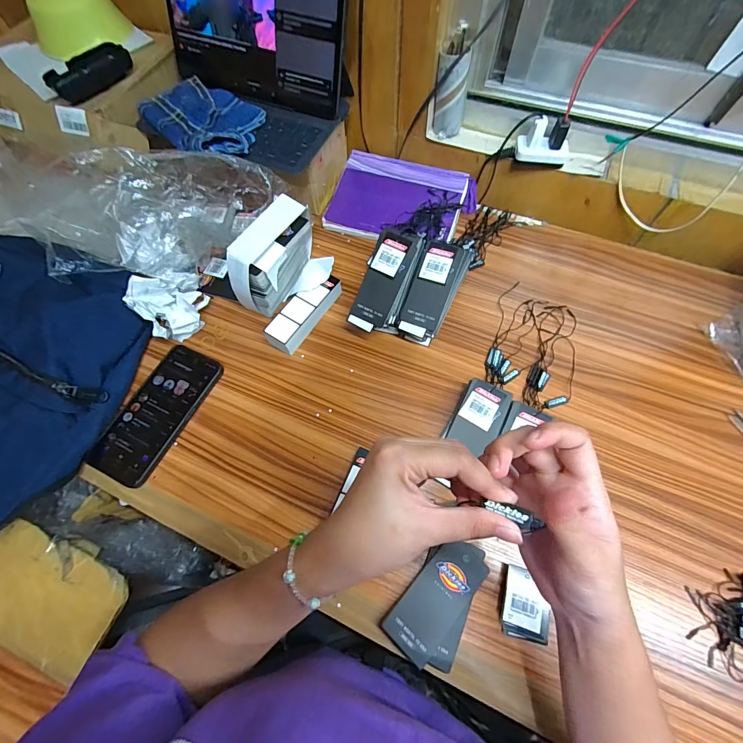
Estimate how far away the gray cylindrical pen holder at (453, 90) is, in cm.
50.7
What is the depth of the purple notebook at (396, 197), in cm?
57.3
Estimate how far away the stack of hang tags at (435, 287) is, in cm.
46.2
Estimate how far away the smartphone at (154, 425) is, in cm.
43.6
